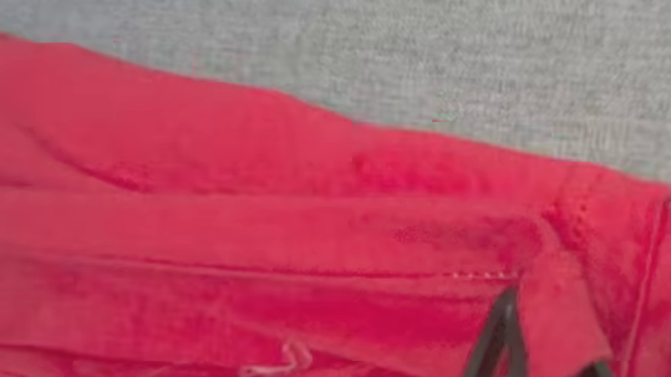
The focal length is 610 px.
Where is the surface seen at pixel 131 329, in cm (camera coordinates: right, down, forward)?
(-4.8, 3.4, 16.2)

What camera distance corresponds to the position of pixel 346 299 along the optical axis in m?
0.130

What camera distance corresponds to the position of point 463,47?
12.8 cm

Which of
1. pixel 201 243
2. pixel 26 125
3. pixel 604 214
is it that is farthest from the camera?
pixel 26 125

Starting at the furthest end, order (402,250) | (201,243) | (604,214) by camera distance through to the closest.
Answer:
(201,243), (402,250), (604,214)

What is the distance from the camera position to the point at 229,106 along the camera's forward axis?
0.501 feet

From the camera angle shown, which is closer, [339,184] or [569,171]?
[569,171]

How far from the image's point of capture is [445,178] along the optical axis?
0.123 meters

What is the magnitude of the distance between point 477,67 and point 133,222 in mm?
89

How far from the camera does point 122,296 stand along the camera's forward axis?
0.537 feet

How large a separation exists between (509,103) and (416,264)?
0.037 metres

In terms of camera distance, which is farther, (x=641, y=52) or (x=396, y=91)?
(x=396, y=91)

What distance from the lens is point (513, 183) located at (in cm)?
11.5

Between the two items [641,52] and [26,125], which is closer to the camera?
[641,52]

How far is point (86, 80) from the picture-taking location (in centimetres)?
17.6

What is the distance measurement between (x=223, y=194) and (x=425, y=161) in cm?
5.0

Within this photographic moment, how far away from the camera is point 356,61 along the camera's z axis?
140mm

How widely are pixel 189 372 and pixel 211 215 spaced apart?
3.7cm

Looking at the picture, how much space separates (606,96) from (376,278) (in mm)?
58

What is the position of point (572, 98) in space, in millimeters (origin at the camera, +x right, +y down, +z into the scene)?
(45, -18, 114)

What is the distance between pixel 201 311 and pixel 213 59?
2.35 inches

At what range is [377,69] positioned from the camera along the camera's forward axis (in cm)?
13.7

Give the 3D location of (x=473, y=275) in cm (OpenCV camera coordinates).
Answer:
(2.6, 1.6, 11.4)
